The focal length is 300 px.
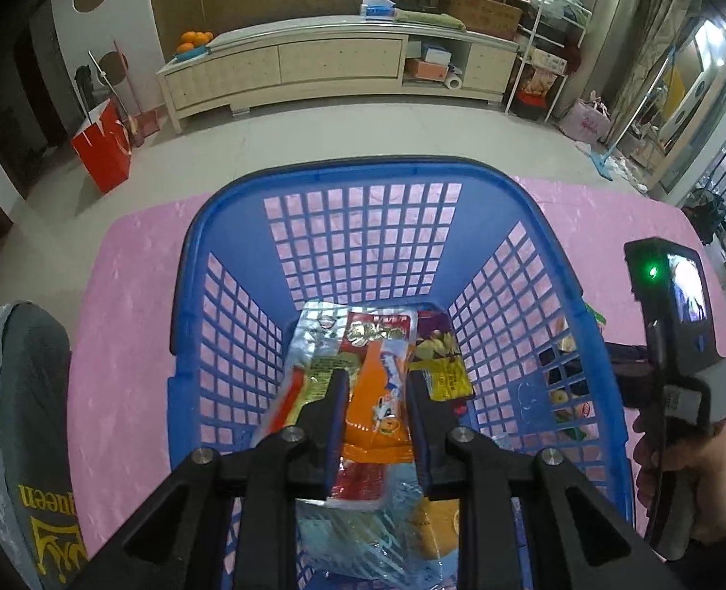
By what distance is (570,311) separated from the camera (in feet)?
0.333

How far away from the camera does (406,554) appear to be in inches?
3.81

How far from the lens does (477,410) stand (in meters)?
0.173

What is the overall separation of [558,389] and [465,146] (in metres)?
1.189

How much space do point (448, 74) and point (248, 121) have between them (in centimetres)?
96.8

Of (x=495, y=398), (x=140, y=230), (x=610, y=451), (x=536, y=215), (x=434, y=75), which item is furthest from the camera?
(x=434, y=75)

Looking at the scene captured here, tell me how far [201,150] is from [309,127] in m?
0.476

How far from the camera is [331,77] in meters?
1.069

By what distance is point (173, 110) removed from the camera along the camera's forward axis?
0.999m

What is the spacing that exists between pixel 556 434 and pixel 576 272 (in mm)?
228

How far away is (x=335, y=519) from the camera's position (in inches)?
4.41

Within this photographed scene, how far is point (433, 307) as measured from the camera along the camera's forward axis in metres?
0.214

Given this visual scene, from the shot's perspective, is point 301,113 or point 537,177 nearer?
point 537,177

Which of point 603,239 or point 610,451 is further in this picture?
point 603,239

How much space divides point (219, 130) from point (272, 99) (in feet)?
0.909

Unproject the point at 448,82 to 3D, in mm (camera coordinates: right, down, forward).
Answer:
(401, -1038, 1135)

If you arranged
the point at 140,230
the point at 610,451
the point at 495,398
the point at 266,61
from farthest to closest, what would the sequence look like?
1. the point at 266,61
2. the point at 140,230
3. the point at 495,398
4. the point at 610,451

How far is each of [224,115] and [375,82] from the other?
745 millimetres

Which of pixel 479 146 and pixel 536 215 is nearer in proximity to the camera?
pixel 536 215

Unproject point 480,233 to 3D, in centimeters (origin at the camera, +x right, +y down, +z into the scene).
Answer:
(6.7, -3.5, 15.9)

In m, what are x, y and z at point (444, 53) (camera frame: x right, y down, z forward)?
(0.363, -1.126, 1.004)

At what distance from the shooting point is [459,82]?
1128 millimetres

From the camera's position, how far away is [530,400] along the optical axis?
0.410 feet
